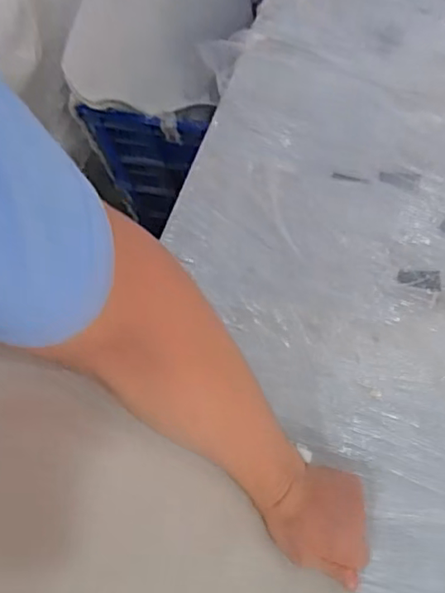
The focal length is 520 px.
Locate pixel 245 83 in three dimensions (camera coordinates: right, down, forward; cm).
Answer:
(4.5, -26.3, 82.4)

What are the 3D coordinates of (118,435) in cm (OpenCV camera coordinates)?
(-7.7, 10.9, 40.7)

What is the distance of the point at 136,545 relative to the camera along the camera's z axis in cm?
40.3

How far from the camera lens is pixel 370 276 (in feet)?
2.091

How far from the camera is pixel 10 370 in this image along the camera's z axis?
1.215ft

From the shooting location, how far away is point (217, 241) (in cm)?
70.0

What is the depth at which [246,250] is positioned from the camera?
0.686 m

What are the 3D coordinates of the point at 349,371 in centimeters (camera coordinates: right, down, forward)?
(14.5, 8.8, 58.5)

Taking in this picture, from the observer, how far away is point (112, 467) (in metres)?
0.403

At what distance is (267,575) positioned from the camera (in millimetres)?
437

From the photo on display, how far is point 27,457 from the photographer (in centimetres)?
37.1

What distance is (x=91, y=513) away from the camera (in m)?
0.390
